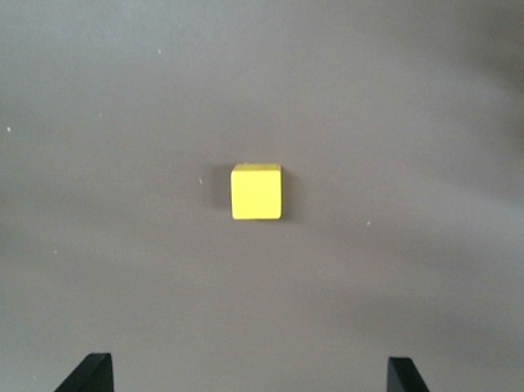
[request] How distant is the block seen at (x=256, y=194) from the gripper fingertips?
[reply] 313 millimeters
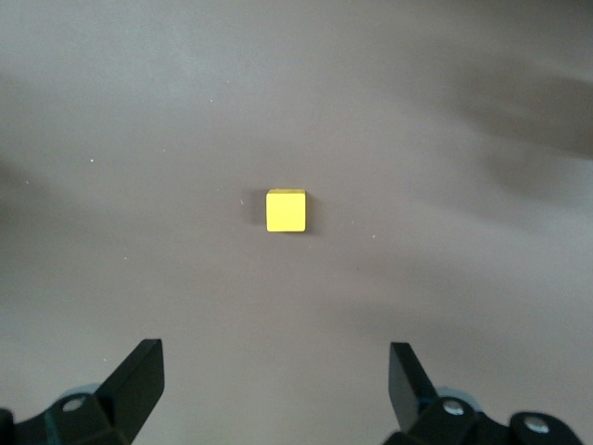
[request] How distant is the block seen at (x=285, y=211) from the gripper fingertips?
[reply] 338 millimeters
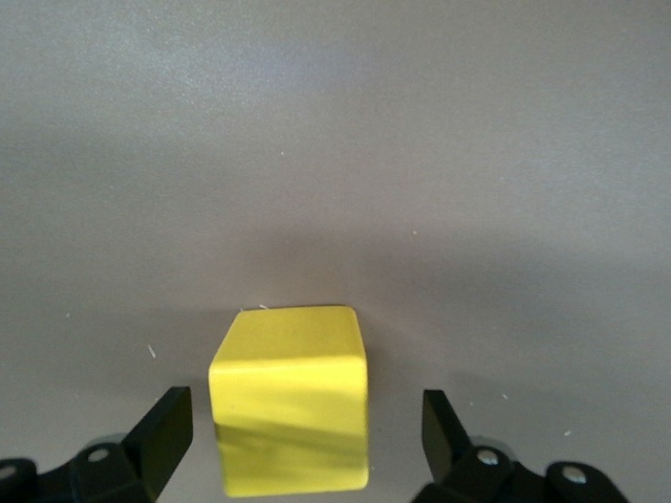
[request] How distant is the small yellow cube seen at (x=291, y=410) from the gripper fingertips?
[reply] 36 millimeters
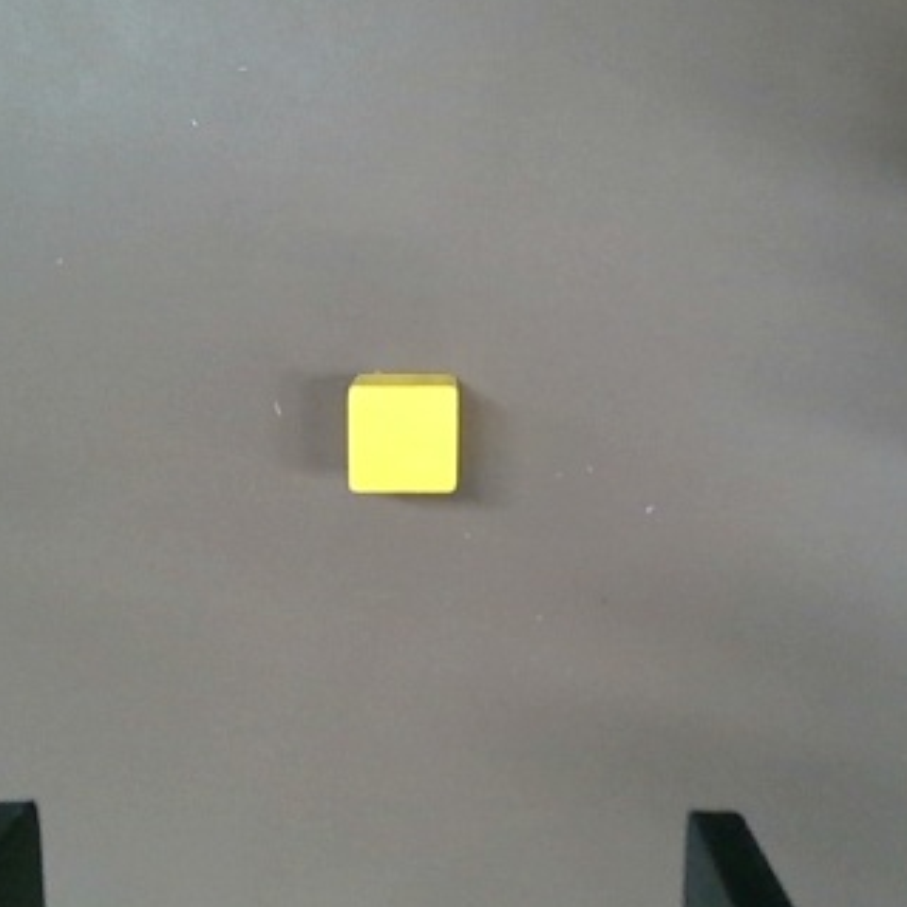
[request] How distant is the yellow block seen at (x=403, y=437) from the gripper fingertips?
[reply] 342 millimeters
